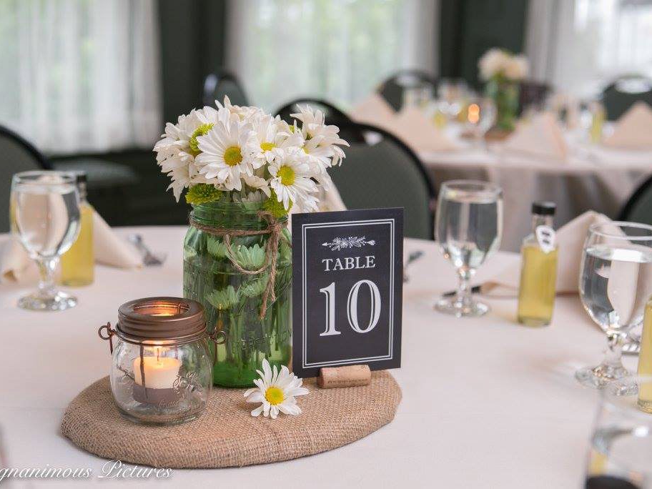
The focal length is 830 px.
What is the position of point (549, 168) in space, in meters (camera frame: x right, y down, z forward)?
(0.74, -0.25, 2.76)

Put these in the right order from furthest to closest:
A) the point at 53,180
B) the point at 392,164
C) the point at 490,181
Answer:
the point at 490,181, the point at 392,164, the point at 53,180

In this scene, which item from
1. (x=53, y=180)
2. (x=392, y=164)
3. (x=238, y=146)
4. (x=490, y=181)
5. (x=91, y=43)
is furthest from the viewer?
(x=91, y=43)

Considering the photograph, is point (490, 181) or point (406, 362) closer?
point (406, 362)

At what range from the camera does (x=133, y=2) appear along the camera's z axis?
4.61 meters

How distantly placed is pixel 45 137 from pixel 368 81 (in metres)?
2.19

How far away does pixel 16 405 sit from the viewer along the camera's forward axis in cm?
86

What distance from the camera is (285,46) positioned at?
208 inches

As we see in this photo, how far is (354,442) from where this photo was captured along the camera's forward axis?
2.65ft

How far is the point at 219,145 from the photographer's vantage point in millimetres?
825

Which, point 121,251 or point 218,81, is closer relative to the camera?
point 121,251

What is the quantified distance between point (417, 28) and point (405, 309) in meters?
4.71

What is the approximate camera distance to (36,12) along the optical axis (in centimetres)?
416

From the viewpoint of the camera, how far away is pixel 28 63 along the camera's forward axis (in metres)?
4.20

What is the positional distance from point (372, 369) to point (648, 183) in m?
1.07

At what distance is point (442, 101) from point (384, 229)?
126 inches

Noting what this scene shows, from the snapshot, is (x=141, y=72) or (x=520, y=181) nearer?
(x=520, y=181)

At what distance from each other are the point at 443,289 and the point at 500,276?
93 millimetres

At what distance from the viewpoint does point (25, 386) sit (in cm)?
91

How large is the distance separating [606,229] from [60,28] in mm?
3798

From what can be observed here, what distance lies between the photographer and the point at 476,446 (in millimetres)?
809

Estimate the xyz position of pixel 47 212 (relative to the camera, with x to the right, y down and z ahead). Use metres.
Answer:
(-0.39, -0.04, 1.17)

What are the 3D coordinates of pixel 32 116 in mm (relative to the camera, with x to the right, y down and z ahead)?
(-1513, -662, 4287)
